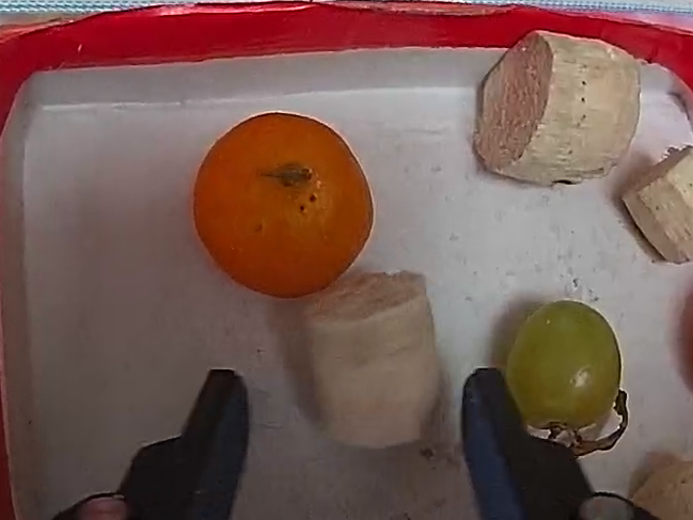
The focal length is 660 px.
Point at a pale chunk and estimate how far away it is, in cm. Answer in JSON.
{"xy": [373, 361], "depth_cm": 12.5}
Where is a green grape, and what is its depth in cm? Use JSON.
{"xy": [563, 363], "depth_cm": 12.6}
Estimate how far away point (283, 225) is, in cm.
11.7
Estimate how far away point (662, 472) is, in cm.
13.6
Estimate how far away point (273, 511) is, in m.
0.125
